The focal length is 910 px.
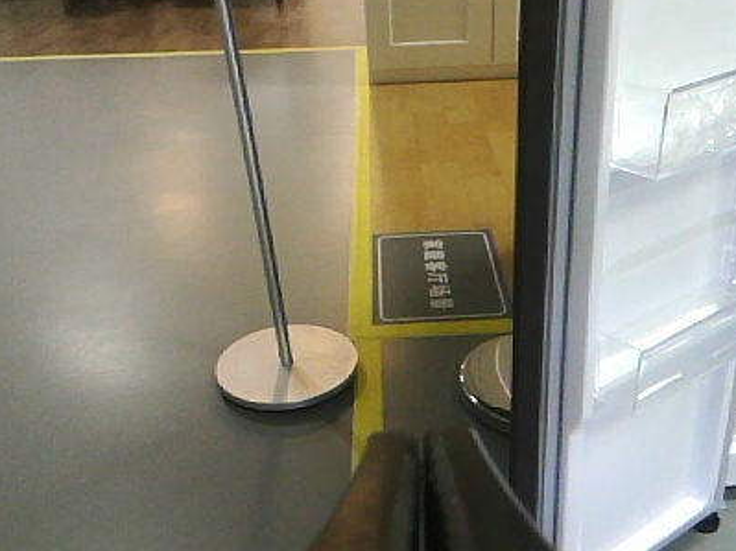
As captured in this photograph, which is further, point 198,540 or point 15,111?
point 15,111

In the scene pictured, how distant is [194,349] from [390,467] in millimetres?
1826

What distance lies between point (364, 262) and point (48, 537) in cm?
98.9

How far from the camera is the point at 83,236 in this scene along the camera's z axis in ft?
7.940

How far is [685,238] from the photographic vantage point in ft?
3.292

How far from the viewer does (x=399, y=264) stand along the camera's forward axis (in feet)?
7.119

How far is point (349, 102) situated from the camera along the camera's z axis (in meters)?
3.323

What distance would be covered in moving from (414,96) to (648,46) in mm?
2541

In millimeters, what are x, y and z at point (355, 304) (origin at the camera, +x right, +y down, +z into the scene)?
(-29, 66, 2013)

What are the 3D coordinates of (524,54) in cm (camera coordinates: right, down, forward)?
(14.5, -20.5, 83.4)

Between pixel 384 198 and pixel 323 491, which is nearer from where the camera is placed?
pixel 323 491

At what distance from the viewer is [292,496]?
147.6 cm

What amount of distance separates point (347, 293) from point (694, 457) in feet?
3.248

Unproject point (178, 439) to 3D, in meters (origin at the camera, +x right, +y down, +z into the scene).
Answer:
(-0.334, 0.289, 1.635)

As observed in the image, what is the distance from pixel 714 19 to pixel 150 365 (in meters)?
1.310

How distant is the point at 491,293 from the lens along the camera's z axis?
6.624 feet

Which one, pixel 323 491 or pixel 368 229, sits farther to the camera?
pixel 368 229

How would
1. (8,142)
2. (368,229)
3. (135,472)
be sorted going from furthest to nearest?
(8,142), (368,229), (135,472)

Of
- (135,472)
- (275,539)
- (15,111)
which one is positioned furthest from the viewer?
(15,111)

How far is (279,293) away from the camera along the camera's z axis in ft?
5.492

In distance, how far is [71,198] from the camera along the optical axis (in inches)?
104.89

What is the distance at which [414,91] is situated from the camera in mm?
3420

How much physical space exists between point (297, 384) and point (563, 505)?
0.751 metres
